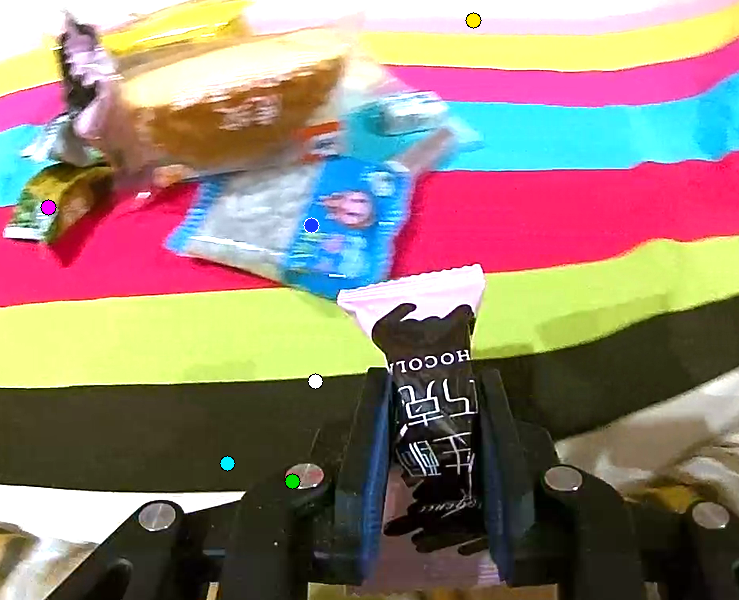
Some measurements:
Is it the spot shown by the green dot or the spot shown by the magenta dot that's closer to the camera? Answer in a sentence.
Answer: I'd say the spot shown by the green dot.
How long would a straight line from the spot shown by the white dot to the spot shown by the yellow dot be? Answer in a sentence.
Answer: I'd say 32.2 cm.
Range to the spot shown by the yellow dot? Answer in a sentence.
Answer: That's 35.1 cm.
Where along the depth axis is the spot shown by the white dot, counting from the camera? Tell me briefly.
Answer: Roughly 19.8 cm.
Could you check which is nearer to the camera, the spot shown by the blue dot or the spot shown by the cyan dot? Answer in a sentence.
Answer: Pretty sure it's the spot shown by the cyan dot.
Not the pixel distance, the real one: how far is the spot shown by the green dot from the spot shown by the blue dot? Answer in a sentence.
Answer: It comes to 14.7 cm.
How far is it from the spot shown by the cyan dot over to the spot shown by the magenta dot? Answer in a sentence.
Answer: I get 15.0 cm.
